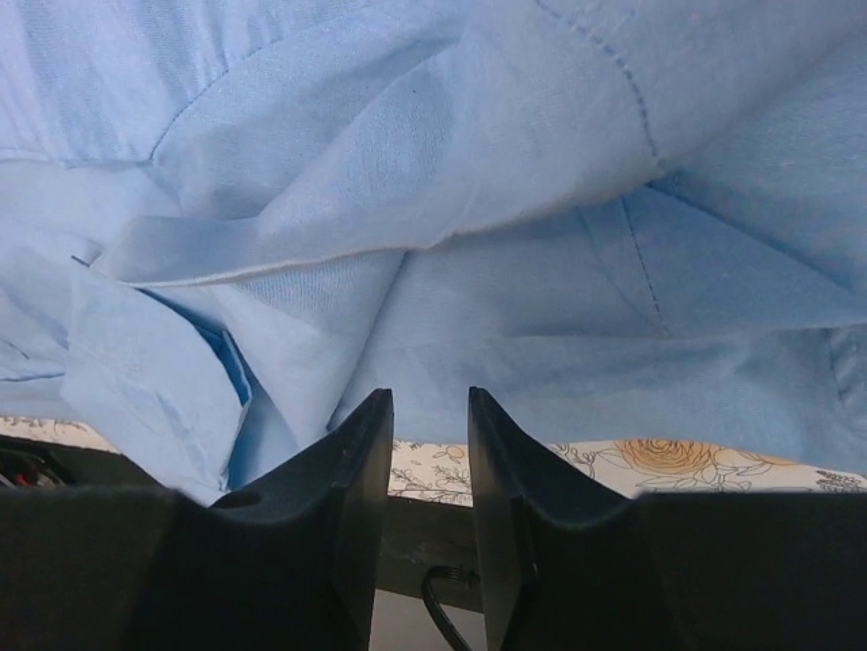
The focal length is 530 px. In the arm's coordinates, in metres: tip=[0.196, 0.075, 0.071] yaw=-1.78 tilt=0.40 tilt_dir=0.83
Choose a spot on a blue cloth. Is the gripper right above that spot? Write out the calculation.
Blue cloth: pixel (312, 170)
Where the gripper would land: (466, 327)
Error right in the picture: about -0.038 m
Error up in the picture: about 0.056 m
Picture right, in the arm's axes = (cos(yaw), sin(yaw)) = (cos(-1.78), sin(-1.78)) = (-0.208, -0.978)
Picture up, in the arm's axes = (-sin(yaw), cos(yaw)) = (0.978, -0.208)
Move = error right * picture right + error up * picture up = -0.038 * (-0.208, -0.978) + 0.056 * (0.978, -0.208) = (0.063, 0.026) m
Goal = tip + move = (0.196, 0.075) + (0.063, 0.026) = (0.259, 0.101) m
Distance to move = sqrt(0.063^2 + 0.026^2) = 0.068 m
Lined up (within 0.02 m)? 0.068 >= 0.02, so no
